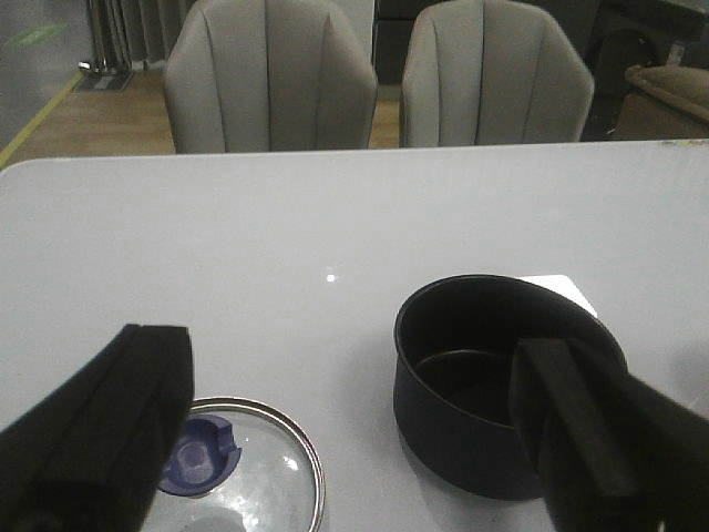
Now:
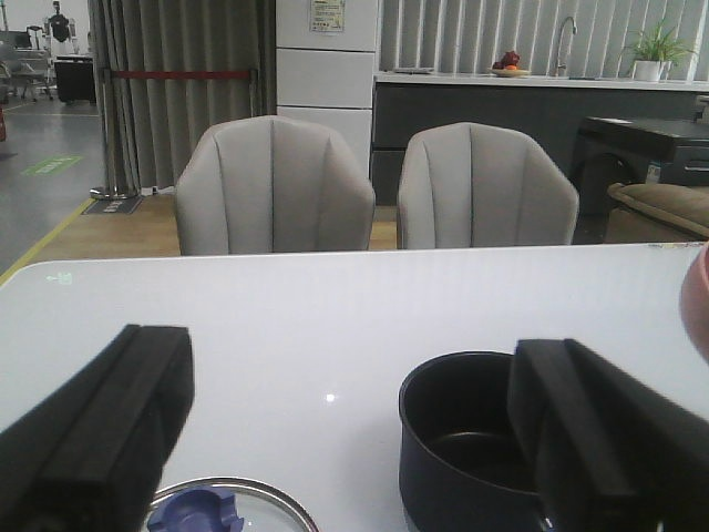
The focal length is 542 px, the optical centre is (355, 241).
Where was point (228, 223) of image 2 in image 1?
[222, 110]
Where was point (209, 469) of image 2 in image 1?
[208, 389]
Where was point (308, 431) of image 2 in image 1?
[306, 347]
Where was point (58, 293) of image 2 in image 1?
[47, 194]
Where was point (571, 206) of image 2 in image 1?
[585, 94]
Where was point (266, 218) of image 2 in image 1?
[262, 105]
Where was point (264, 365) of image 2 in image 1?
[261, 276]
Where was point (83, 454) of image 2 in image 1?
on the gripper
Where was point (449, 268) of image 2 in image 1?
[453, 169]
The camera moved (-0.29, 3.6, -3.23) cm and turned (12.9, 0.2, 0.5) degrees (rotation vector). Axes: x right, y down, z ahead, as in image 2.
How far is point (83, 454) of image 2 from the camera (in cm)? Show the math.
Match in image 1: it moves with the camera, so can't triangulate
Estimated depth ≈ 6.8 cm
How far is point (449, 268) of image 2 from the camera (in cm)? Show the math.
Match in image 1: (453, 169)
Lens distortion: small
Without the rotation = (453, 169) rotated by (-12.9, -0.2, -0.5) degrees = (451, 291)
Disparity in y = 291 - 268 = 23 px
Pixels from centre = 291 - 241 = 50 px
Depth = (focal length × move down - pixels from centre × move ahead) / disparity = (542 × 3.6 - 50 × (-3.23)) / 23 = (1951.2 - (-161.5)) / 23 = 2112.7 / 23 = 91.9 cm
